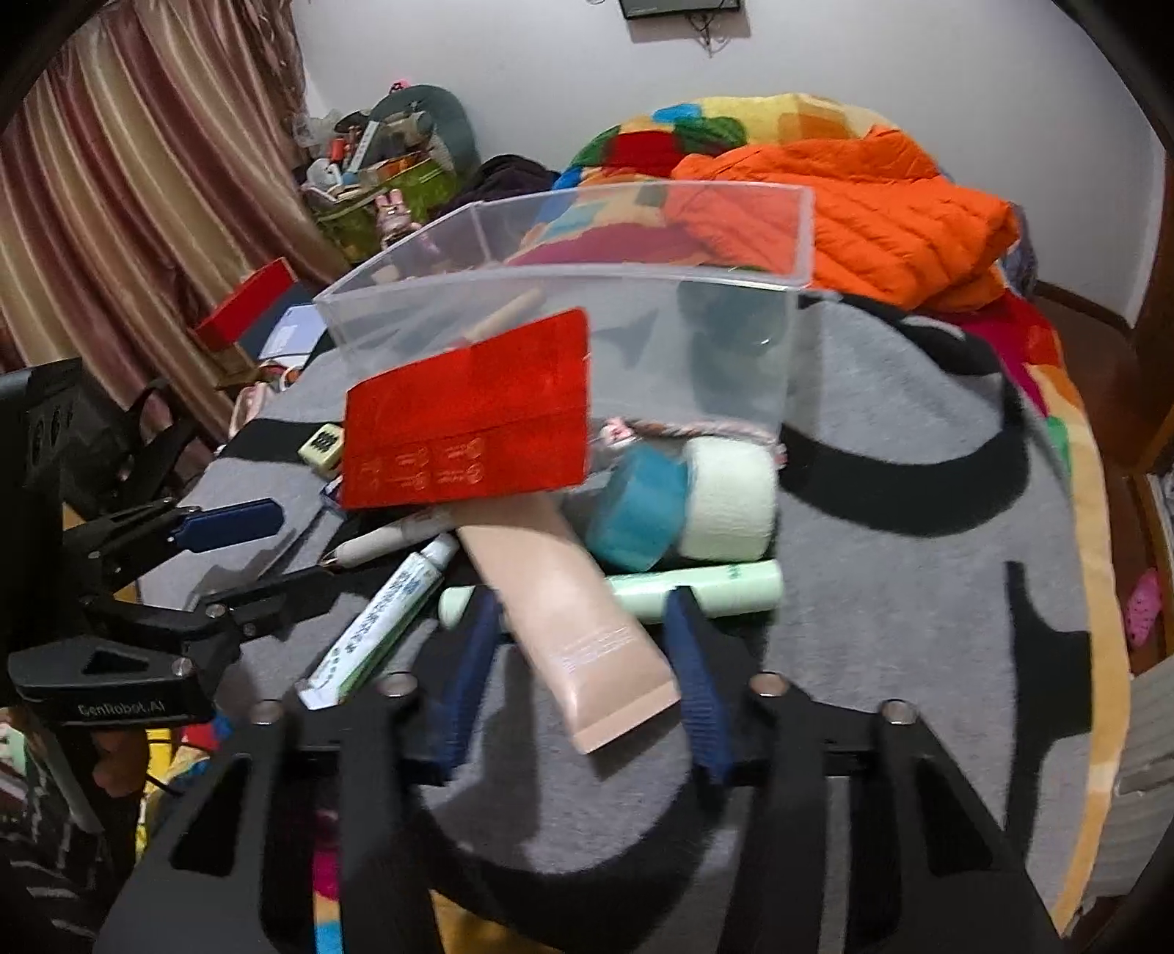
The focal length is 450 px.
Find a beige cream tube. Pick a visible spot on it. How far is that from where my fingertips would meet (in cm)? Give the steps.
Where the fingertips would meet: pixel (580, 611), depth ≈ 12.9 cm
Beige cream tube: pixel (609, 677), depth ≈ 10.4 cm
Ahead = object depth − fingertip depth = 10.4 − 12.9 = -2.5 cm
Right of the fingertips ≈ 0.7 cm
Down from the fingertips ≈ 1.0 cm
Total distance = √(ahead² + right² + down²) = √((-2.5)² + 0.7² + 1.0²) = 2.8 cm
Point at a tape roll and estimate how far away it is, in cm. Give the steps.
Location: (731, 475)
Edges: (724, 561), (732, 440)
Apparent span = √((732 − 724)² + (561 − 440)²) = 121 px
Actual span ≈ 3.6 cm
Depth = focal length × actual span ÷ apparent span = 450 × 3.6 ÷ 121 = 13.4 cm
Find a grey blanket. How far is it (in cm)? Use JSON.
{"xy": [927, 544], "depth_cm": 13.0}
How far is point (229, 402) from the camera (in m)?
1.39
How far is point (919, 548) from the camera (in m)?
0.13
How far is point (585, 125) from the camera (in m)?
1.34
